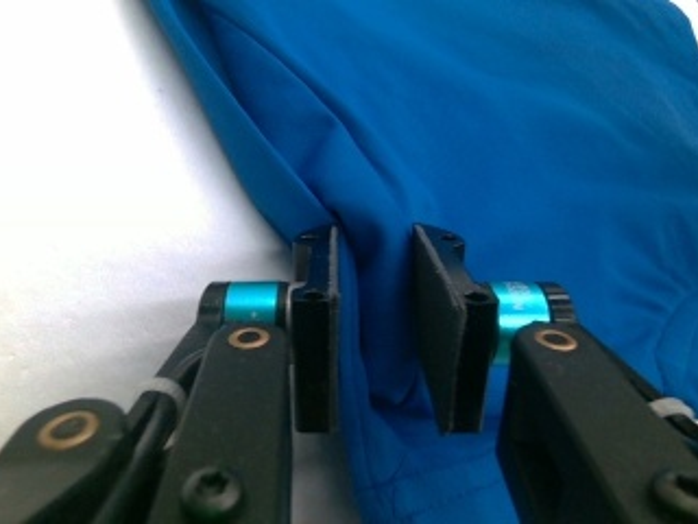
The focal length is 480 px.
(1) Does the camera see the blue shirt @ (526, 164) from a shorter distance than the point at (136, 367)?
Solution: nope
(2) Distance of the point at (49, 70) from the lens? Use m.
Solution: about 0.110 m
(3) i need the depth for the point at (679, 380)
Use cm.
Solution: about 16.8 cm
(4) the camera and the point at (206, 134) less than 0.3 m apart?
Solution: yep
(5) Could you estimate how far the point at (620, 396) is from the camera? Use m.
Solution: about 0.063 m
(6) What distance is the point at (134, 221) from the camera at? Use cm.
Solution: about 10.2 cm
